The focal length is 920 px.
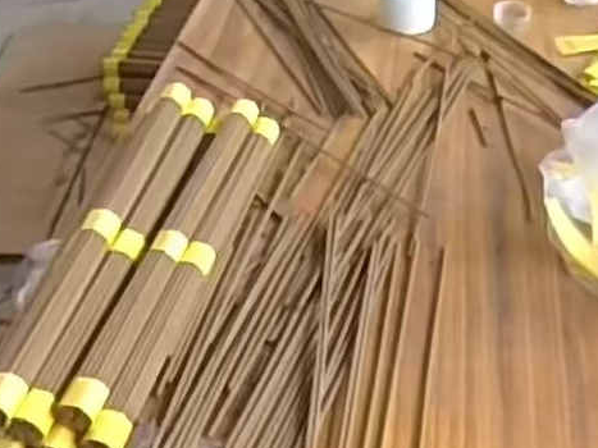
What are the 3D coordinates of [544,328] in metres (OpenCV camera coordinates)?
(0.162, 0.069, 0.589)

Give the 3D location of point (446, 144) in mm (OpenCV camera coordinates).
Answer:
(121, -66, 741)

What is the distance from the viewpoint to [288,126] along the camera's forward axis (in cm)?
77.4

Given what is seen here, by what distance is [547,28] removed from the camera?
0.88 meters

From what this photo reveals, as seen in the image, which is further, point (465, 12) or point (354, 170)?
point (465, 12)

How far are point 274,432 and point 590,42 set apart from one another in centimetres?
51.1

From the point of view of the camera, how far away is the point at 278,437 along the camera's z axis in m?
0.54

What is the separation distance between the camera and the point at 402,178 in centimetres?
71.4

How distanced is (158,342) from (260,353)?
0.06 metres

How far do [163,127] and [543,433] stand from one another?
366mm

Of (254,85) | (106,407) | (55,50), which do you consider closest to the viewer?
(106,407)

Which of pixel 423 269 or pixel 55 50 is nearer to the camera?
pixel 423 269

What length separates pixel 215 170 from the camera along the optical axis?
70.0 cm

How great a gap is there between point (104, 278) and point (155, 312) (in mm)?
39

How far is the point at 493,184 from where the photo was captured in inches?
27.61

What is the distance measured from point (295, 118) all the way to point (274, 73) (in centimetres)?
7.6

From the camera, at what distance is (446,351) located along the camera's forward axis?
58.1 centimetres

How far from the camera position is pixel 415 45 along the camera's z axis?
857 mm

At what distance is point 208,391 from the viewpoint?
0.57m

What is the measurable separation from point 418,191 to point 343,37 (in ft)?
0.78

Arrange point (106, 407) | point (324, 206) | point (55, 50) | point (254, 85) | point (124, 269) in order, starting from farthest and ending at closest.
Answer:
point (55, 50)
point (254, 85)
point (324, 206)
point (124, 269)
point (106, 407)

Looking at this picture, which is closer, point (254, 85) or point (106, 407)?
point (106, 407)

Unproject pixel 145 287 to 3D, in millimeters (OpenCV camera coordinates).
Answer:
(-97, 41, 606)
